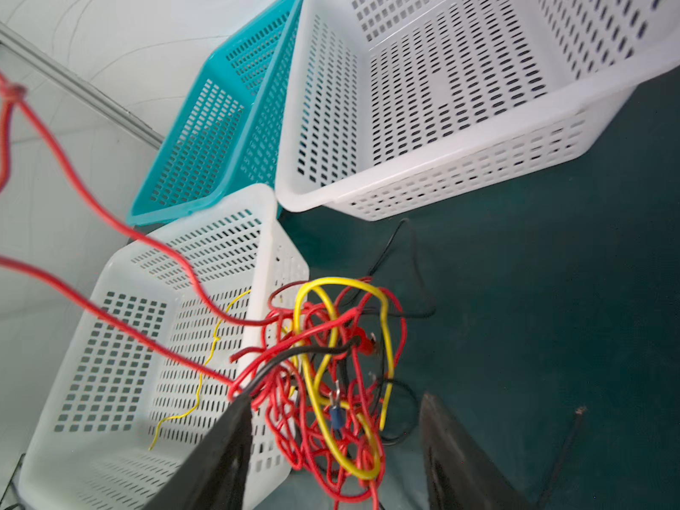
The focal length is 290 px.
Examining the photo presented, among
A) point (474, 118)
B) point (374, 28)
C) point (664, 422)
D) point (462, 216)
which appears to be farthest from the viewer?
point (374, 28)

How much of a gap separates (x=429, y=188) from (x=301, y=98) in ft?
0.535

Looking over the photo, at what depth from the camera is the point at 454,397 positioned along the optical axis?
0.212m

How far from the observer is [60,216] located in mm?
634

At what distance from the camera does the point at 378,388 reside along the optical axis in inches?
9.31

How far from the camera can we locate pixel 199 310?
0.418 meters

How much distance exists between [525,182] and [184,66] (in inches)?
25.97

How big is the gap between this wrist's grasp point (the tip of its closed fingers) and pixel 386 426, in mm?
156

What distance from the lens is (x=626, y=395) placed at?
0.166 m

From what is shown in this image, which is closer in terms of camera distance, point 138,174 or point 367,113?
point 367,113

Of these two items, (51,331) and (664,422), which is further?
(51,331)

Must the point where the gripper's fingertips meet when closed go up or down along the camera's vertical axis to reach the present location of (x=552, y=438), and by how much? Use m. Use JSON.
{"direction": "down", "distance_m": 0.055}

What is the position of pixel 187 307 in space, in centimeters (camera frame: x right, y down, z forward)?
(-23.8, 7.7, 44.2)

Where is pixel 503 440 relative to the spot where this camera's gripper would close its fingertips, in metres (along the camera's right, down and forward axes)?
(0.107, 0.063, 0.092)

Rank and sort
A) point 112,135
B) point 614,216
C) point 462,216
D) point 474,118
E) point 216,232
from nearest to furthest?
point 614,216 < point 462,216 < point 474,118 < point 216,232 < point 112,135

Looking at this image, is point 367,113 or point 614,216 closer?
point 614,216

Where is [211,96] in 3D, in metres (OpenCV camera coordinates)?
(-0.245, -0.284, 0.532)

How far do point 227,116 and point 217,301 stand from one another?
353 millimetres

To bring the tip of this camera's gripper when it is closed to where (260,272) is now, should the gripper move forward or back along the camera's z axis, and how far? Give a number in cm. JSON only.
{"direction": "forward", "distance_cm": 12.0}

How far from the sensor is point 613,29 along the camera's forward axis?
17.8cm

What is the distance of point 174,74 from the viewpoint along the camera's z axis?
59.6 centimetres

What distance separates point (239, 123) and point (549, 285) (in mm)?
573

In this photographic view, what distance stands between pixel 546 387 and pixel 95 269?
2.878ft

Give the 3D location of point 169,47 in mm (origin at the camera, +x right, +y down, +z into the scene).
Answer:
(-332, -379, 538)

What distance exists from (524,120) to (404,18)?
336mm

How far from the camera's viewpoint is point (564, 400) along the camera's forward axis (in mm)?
179

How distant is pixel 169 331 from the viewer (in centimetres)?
44.3
